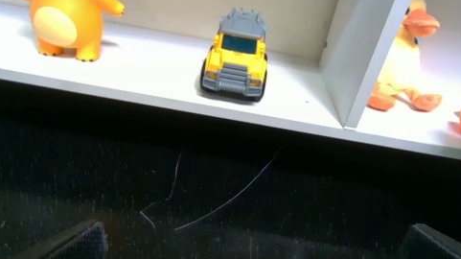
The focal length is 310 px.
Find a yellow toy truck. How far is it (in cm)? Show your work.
Pixel: (235, 72)
Edges: (211, 47), (266, 59)
Span in pixels = √((266 − 211)² + (59 − 47)²) = 56 px
True span ≈ 5.3 cm
Distance = focal length × true span / span in pixels = 310 × 5.3 / 56 = 29.3 cm
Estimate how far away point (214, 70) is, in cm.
28.3
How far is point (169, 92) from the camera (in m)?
0.303
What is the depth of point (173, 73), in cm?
33.9
